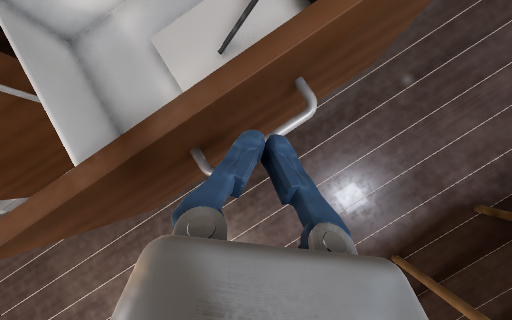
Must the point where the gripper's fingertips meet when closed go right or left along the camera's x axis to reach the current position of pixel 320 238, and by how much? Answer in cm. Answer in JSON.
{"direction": "right", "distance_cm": 2.0}

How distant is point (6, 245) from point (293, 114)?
32.6 cm

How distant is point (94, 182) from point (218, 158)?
158mm

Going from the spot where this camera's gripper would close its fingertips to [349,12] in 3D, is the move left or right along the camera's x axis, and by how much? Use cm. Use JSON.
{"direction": "right", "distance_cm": 5.7}

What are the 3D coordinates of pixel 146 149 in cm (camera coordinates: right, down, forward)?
(-7.5, -0.7, 12.6)

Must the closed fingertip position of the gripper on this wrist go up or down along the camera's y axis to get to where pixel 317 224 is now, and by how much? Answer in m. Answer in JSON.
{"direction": "down", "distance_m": 0.037}

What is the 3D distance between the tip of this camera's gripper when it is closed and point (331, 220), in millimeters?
63

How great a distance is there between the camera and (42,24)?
31.1 cm

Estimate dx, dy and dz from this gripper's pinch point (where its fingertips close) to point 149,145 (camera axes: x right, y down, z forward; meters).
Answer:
(-0.076, 0.000, 0.001)

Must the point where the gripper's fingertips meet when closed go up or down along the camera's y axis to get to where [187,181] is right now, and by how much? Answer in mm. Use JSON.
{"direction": "down", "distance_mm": 44}

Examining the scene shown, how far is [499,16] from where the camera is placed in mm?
810

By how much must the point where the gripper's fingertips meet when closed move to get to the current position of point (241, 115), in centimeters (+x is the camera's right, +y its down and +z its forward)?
(-1.8, -3.2, 4.9)

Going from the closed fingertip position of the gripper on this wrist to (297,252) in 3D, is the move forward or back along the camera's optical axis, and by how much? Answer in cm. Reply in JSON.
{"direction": "back", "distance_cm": 7.3}

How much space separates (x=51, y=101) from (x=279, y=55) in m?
0.31

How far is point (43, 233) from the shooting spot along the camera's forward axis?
15.1 cm

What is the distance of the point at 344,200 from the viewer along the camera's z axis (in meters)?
0.82

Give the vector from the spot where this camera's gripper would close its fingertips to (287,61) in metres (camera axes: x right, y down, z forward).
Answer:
(0.018, -0.060, 0.007)

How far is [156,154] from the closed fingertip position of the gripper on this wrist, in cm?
8.4

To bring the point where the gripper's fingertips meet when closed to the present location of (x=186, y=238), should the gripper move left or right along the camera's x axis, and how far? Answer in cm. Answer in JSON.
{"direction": "left", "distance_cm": 2.2}

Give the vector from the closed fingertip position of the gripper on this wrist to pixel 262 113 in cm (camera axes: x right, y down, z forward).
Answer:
(0.3, -4.1, 8.0)
